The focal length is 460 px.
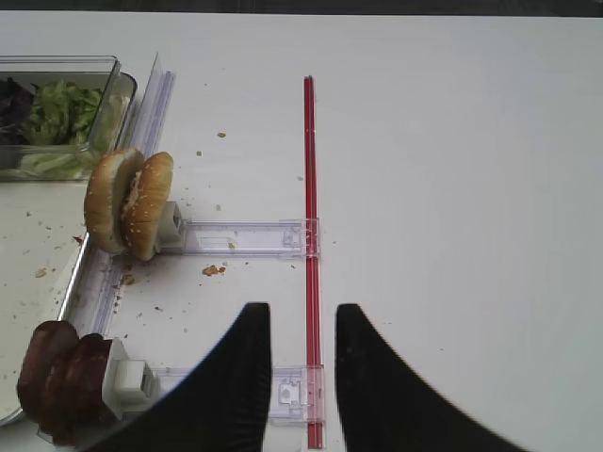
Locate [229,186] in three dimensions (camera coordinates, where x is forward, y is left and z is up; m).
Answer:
(0.440, 0.072, 0.024)

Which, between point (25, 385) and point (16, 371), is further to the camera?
point (16, 371)

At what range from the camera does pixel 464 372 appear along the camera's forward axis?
1.120 feet

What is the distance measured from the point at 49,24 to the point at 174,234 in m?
0.40

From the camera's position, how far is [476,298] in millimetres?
377

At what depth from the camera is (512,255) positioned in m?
0.40

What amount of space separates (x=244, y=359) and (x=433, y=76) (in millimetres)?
525

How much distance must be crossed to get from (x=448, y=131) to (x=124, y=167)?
32.9 centimetres

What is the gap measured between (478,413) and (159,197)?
10.83 inches

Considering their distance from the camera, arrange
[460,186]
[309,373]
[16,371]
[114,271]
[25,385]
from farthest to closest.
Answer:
[460,186]
[114,271]
[16,371]
[25,385]
[309,373]

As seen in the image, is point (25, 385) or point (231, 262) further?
point (231, 262)

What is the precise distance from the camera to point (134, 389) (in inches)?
11.41

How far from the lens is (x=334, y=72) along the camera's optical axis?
55.3 cm

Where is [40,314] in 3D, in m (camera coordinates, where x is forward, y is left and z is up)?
(0.360, 0.205, -0.079)

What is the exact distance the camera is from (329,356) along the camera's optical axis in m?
0.34

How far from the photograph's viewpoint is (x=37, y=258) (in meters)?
0.39

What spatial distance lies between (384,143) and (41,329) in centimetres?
34.6

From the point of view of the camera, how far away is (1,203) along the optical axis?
16.64 inches

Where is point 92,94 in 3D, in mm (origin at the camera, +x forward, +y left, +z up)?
(473, 216, 120)

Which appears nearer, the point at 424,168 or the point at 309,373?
the point at 309,373

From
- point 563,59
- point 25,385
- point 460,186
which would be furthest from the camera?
point 563,59

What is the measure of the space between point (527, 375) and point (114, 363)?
290 millimetres

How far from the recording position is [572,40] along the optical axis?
605mm
